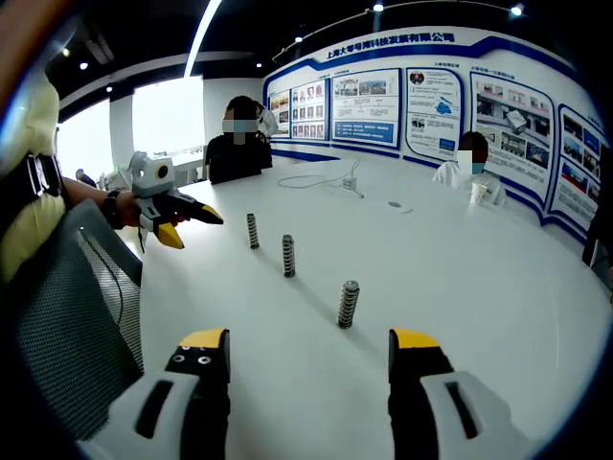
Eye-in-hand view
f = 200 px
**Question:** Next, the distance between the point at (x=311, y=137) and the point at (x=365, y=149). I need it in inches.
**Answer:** The distance of the point at (x=311, y=137) from the point at (x=365, y=149) is about 45.4 in.

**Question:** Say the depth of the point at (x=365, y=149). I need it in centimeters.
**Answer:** From the lens, the point at (x=365, y=149) is about 243.9 cm away.

